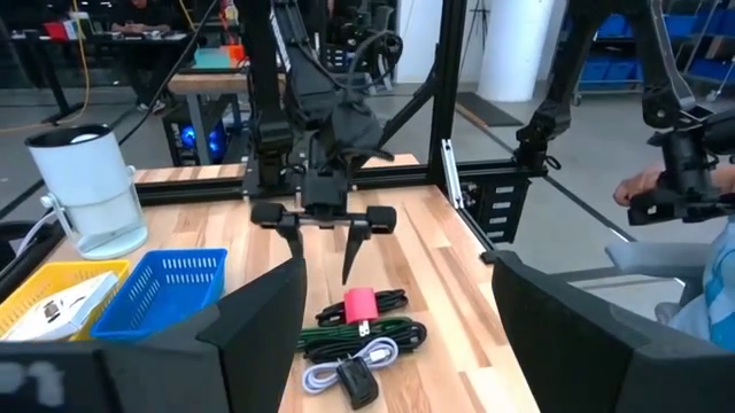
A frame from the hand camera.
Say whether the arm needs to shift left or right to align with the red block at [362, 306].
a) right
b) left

b

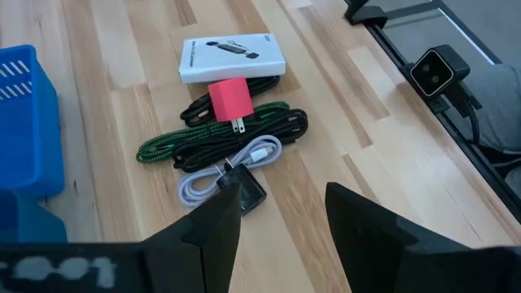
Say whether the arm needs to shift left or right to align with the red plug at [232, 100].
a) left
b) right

a

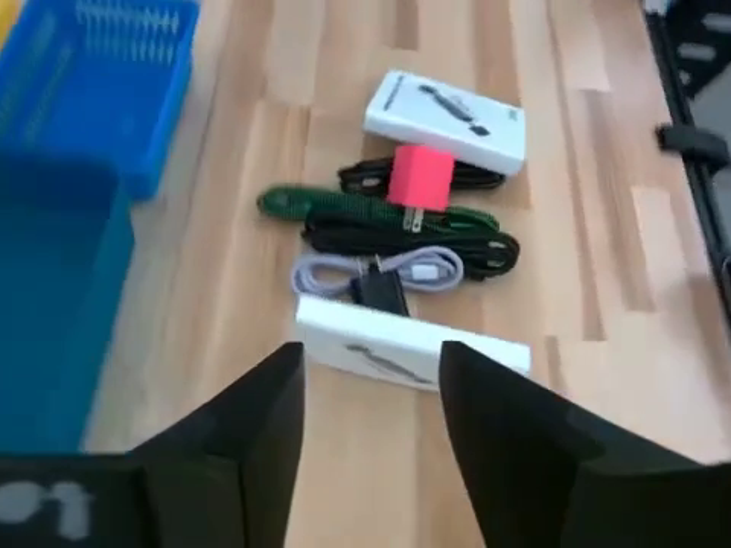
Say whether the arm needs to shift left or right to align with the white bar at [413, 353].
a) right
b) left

a

